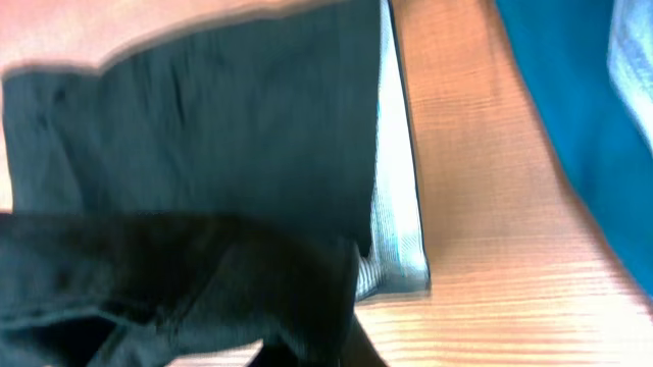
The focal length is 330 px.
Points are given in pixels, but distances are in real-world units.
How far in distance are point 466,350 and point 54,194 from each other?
474 mm

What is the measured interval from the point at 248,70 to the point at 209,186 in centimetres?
11.7

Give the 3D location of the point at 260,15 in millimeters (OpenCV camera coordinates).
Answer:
(-56, -150, 296)

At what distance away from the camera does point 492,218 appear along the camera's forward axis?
247 millimetres

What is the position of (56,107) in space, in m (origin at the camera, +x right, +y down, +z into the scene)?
(-0.317, -0.089, 0.389)

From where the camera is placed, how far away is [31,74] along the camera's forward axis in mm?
400

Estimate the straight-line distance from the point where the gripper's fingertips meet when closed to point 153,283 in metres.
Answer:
0.150

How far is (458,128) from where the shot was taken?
0.250m

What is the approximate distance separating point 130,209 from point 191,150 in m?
0.105

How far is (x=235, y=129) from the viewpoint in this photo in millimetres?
315

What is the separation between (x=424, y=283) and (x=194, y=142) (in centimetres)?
25.2

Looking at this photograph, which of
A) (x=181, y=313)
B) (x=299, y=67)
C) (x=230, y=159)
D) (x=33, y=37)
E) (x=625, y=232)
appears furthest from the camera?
(x=33, y=37)

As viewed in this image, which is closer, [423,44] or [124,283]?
[124,283]

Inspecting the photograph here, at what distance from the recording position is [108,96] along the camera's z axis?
0.364m

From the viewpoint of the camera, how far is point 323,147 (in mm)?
285

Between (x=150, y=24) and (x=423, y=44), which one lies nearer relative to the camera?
(x=423, y=44)

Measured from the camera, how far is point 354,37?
268 mm

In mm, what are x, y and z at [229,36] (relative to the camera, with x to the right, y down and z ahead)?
(-89, -137, 309)

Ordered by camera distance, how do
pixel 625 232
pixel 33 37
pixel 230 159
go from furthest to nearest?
pixel 33 37 > pixel 230 159 > pixel 625 232

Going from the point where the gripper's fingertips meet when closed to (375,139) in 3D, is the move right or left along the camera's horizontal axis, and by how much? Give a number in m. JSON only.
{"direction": "right", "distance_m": 0.043}

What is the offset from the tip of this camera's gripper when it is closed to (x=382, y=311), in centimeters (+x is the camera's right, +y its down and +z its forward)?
(5.0, 7.5, 18.7)

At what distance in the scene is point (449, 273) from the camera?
0.261 metres

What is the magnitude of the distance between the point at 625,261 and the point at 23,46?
64.2 centimetres

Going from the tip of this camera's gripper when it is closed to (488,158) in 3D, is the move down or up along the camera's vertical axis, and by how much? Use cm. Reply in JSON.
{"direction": "up", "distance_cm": 5.3}

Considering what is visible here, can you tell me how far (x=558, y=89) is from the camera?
0.221 m

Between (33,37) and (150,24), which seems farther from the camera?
(33,37)

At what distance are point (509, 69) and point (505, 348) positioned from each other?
20.9cm
